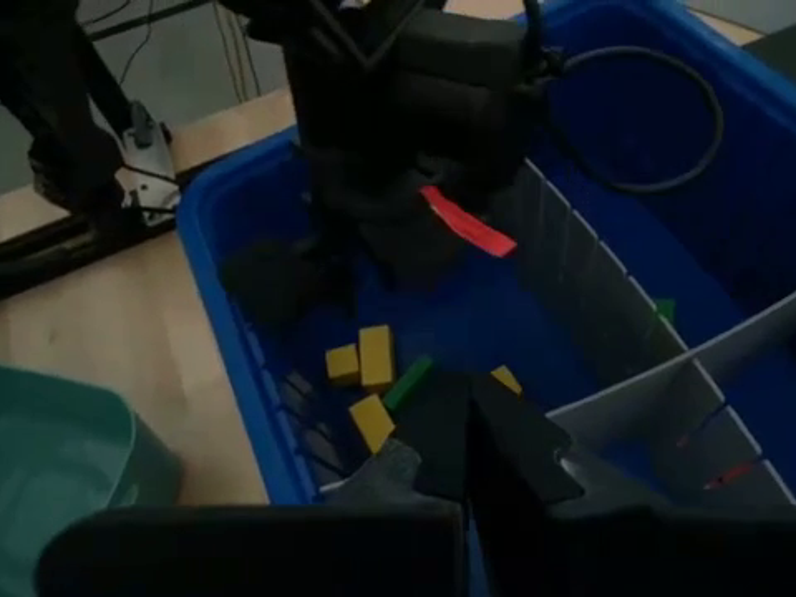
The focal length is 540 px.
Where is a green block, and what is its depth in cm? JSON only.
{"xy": [417, 372], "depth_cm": 51.9}
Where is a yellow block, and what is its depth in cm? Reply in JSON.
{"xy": [368, 412], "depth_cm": 49.6}
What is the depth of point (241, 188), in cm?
43.4
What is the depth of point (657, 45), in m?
0.463
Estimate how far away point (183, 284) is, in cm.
63.6
